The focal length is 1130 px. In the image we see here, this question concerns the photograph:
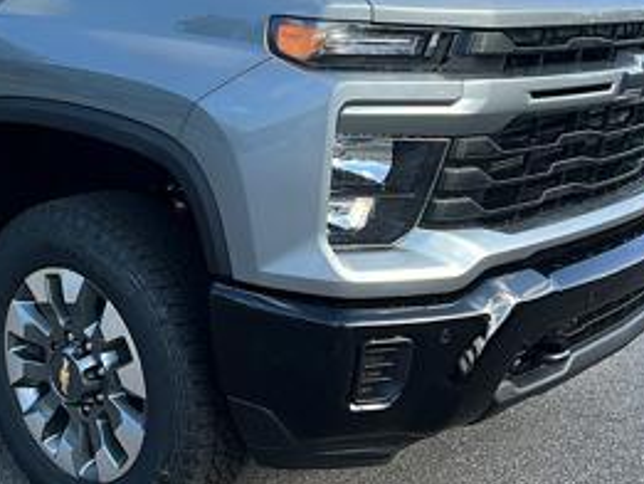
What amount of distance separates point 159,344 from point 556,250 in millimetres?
937

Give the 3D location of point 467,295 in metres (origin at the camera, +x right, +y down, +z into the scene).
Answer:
(0.30, 0.11, 2.43)

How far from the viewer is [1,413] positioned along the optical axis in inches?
119

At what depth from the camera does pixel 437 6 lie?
2.34 metres

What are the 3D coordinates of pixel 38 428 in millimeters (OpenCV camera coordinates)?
(-740, 489, 2925)

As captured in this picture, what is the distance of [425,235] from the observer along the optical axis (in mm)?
2399

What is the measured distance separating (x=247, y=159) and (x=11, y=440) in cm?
120

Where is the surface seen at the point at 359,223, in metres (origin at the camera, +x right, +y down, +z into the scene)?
(0.07, -0.04, 2.35)

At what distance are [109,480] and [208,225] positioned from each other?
2.52 feet

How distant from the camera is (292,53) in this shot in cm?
229

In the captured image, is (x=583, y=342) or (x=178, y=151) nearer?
(x=178, y=151)

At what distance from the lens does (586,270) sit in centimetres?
274

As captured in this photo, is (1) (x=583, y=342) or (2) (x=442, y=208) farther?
(1) (x=583, y=342)

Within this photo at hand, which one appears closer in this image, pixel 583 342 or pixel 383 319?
pixel 383 319

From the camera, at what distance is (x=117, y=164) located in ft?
9.60

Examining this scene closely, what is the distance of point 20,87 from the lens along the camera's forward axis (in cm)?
273

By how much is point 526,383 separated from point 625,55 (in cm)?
85

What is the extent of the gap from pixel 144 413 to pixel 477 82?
106 cm

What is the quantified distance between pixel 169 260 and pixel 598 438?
5.52ft

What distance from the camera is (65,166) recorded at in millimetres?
3151

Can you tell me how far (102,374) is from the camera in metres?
2.73
